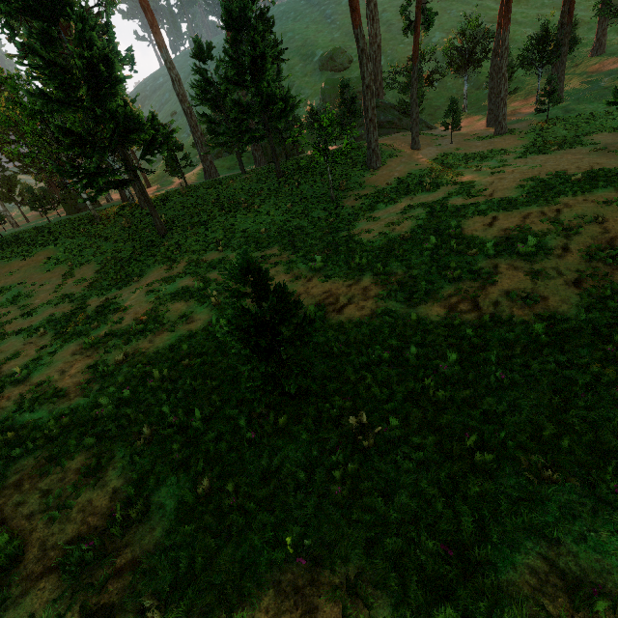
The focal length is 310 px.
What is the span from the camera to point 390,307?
31.2 ft

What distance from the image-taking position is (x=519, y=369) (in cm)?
636

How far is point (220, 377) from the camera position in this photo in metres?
8.45

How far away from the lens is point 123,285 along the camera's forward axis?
17750 mm

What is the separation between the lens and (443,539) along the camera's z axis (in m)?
4.08

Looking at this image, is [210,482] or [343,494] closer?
[343,494]

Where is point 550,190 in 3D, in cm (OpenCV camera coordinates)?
(1073, -525, 1371)

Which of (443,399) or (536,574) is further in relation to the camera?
(443,399)

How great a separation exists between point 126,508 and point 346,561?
13.8ft

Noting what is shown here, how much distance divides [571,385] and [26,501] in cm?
1106

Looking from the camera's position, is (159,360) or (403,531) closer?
(403,531)

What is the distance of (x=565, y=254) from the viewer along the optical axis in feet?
32.4

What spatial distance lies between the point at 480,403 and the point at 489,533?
224 cm

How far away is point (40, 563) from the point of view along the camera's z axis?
17.1 ft

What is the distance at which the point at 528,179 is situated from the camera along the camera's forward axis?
52.0 feet

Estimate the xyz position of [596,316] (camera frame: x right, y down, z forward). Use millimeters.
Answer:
(6867, 173, 7387)

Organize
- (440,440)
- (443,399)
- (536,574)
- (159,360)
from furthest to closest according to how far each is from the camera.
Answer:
(159,360) → (443,399) → (440,440) → (536,574)

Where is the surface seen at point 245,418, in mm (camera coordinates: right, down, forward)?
(-1333, 2310, 6512)

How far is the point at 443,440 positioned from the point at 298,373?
2.81m

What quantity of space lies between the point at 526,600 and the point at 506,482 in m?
1.40

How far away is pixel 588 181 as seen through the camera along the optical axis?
13.5m

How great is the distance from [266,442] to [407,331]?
4489 mm

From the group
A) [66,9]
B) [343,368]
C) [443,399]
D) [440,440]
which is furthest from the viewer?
[66,9]
